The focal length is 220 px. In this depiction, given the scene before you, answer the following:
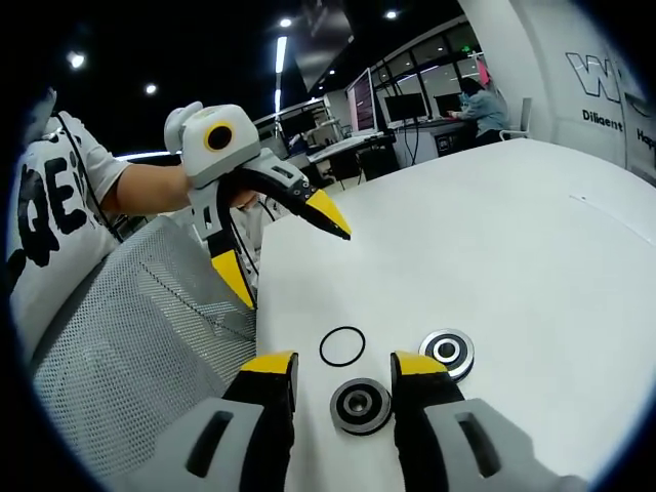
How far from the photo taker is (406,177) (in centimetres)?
52.1

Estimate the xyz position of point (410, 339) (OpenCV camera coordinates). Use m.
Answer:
(0.060, 0.074, 0.163)

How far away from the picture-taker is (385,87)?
3.519 m

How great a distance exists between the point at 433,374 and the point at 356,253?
0.768 feet

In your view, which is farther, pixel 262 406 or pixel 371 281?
pixel 371 281

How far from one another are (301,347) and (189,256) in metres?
0.191

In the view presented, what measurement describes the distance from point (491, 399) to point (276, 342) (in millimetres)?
205

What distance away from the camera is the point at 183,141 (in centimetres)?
12.9

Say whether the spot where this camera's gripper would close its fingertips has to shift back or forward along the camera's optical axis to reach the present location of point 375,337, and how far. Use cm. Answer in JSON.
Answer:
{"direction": "forward", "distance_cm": 5.2}

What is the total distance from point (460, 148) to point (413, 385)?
2.254 metres

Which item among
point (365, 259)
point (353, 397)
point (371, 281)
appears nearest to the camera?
point (353, 397)

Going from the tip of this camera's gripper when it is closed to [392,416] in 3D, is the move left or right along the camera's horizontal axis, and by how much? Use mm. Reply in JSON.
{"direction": "right", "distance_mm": 33}

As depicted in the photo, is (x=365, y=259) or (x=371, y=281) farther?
(x=365, y=259)

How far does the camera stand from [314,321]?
0.718 ft

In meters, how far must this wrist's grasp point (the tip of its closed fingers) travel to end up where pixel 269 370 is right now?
0.052

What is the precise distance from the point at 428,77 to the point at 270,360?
4333 mm

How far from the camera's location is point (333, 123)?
332.0 cm

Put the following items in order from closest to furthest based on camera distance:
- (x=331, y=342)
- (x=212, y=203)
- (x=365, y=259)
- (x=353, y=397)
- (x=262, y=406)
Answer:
(x=262, y=406) < (x=353, y=397) < (x=212, y=203) < (x=331, y=342) < (x=365, y=259)

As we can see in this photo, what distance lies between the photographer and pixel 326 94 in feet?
13.263

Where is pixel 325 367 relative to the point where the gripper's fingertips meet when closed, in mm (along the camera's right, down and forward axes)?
(-15, 38, 42)

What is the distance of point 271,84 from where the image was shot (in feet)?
10.176

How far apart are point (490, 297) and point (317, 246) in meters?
0.268

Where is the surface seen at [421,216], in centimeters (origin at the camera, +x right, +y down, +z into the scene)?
(13.4, -5.6, 32.7)

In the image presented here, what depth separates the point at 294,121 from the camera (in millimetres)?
2896

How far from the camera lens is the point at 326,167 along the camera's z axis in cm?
352.5

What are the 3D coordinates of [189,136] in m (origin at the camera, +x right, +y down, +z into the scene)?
(-0.122, -0.094, 0.127)

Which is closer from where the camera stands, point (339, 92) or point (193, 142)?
point (193, 142)
